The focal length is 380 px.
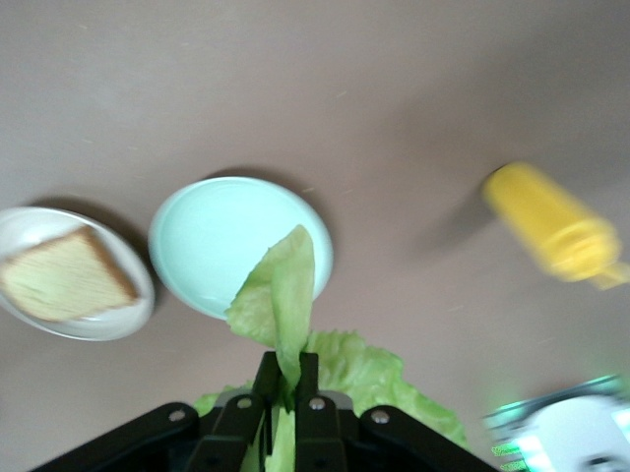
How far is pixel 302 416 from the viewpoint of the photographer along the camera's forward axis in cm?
11.1

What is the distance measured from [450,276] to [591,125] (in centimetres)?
21.8

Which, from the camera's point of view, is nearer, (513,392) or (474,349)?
(474,349)

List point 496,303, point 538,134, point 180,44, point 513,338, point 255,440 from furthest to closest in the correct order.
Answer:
point 513,338, point 496,303, point 538,134, point 180,44, point 255,440

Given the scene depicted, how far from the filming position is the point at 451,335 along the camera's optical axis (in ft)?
1.74

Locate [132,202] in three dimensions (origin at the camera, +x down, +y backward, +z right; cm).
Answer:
(-4.1, -43.1, -21.1)

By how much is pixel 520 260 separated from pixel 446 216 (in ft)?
0.38

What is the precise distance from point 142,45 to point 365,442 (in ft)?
1.25

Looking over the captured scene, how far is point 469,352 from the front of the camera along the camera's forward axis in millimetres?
547

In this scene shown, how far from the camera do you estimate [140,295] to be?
484 millimetres

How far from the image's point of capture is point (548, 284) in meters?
0.48

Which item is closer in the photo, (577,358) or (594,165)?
(594,165)

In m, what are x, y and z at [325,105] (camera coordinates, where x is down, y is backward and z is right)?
(-0.129, -0.372, 0.008)

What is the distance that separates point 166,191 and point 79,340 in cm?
30.1

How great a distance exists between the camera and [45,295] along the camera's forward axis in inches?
18.65

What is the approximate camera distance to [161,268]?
1.465 feet

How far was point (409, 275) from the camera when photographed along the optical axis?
478 millimetres
